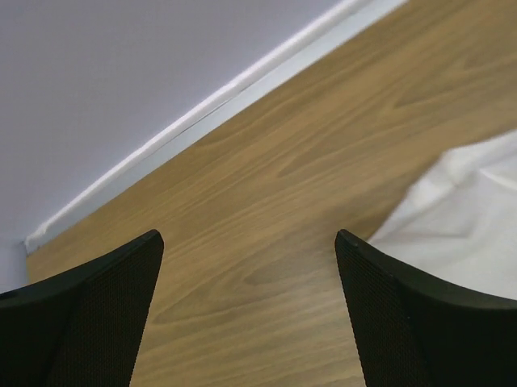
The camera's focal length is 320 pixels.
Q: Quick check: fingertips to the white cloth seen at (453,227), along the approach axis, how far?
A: The white cloth seen at (453,227): 26 millimeters.
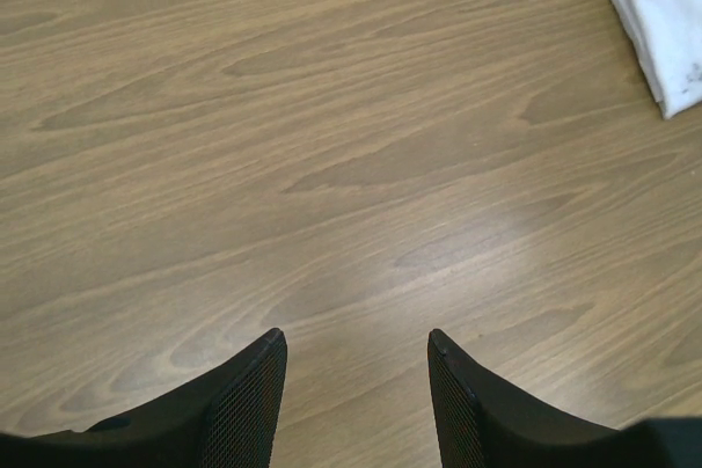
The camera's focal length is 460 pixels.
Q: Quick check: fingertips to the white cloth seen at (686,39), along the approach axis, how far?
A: The white cloth seen at (686,39): 300 millimeters.
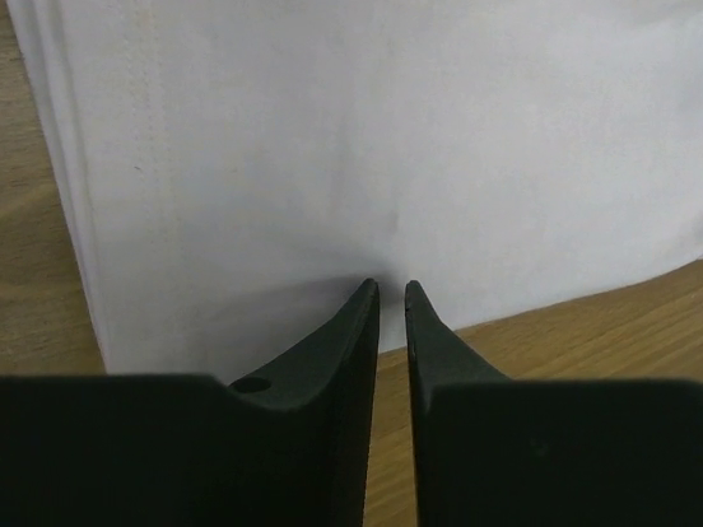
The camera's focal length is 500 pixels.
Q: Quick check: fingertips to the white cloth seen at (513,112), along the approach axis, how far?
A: The white cloth seen at (513,112): 44 millimeters.
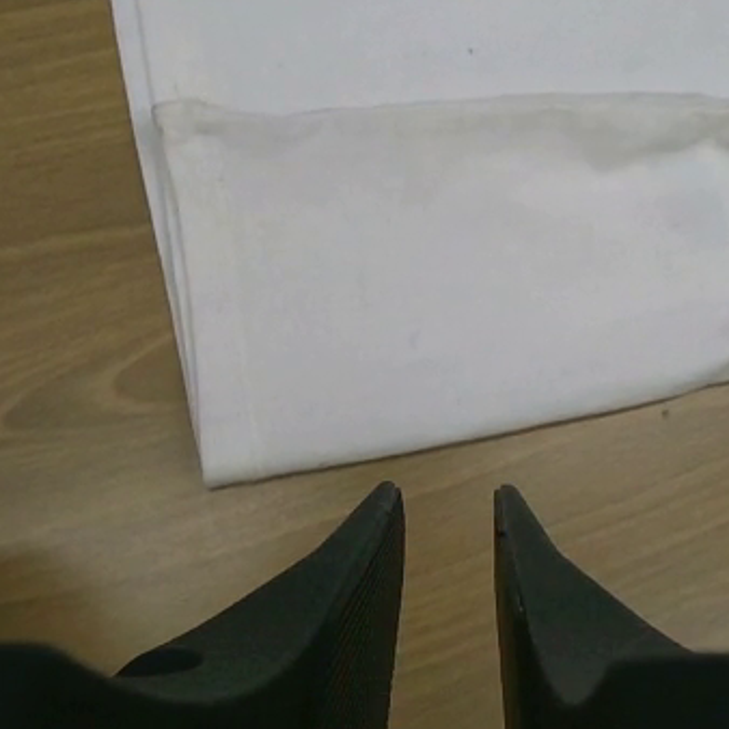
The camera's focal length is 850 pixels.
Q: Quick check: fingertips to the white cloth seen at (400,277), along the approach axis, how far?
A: The white cloth seen at (400,277): 151 millimeters.
